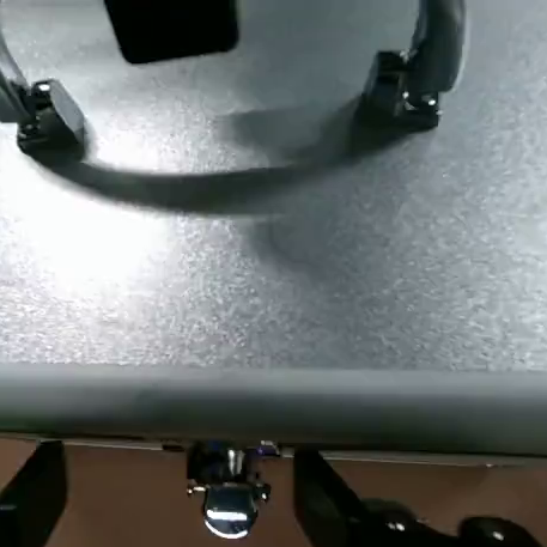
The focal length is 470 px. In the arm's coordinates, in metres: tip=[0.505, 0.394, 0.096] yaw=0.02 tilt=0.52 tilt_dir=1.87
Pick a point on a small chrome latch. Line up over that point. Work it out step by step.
Small chrome latch: pixel (230, 502)
Going straight down, the gripper lands at: (184, 451)
Offset right in the picture ≈ 0.016 m
Offset up in the picture ≈ -0.015 m
Picture right, in the arm's axes = (cos(yaw), sin(yaw)) = (cos(0.02), sin(0.02)) = (1.000, 0.020)
Picture up, in the arm's axes = (-sin(yaw), cos(yaw)) = (-0.020, 1.000)
Move = offset right · picture right + offset up · picture up = 0.016 · (1.000, 0.020) + (-0.015) · (-0.020, 1.000) = (0.016, -0.015) m
Target = tip + move = (0.505, 0.394) + (0.016, -0.015) = (0.521, 0.379) m
Distance to move = √(0.016² + (-0.015)²) = 0.022 m
Lined up to begin with (within 0.02 m)? 0.022 ≥ 0.02, so no
